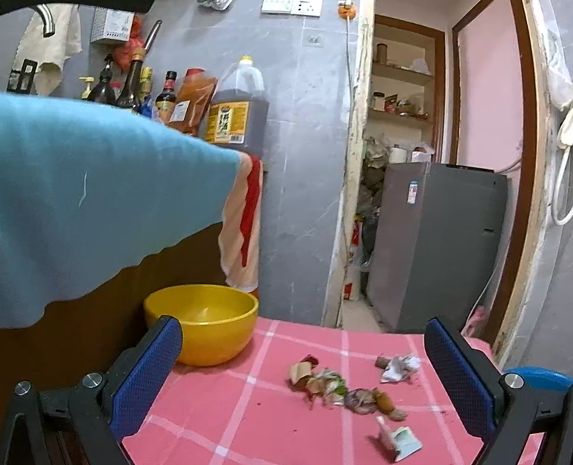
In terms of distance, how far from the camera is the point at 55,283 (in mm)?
115

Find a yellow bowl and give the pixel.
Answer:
[201, 322]

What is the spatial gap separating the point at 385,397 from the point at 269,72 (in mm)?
759

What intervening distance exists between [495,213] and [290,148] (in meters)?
1.01

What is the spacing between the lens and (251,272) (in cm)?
61.1

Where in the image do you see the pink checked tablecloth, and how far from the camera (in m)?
(252, 445), 0.192 m

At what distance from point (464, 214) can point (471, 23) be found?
142.0cm

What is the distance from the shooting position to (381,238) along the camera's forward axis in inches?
58.34

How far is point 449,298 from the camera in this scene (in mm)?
1144

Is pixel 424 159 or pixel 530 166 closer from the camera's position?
pixel 530 166

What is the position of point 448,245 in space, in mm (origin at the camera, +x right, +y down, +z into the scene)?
(693, 54, 1099)

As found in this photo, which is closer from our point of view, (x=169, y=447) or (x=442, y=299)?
(x=169, y=447)

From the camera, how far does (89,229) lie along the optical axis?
0.14m

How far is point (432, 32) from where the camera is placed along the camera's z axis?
1613 mm

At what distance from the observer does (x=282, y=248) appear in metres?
0.77

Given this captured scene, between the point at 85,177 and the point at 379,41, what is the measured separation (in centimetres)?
237.8

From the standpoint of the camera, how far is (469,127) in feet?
4.80

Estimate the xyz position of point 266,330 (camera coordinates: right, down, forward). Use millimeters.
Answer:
(-29, 136, 385)

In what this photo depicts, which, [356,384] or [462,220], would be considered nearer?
[356,384]
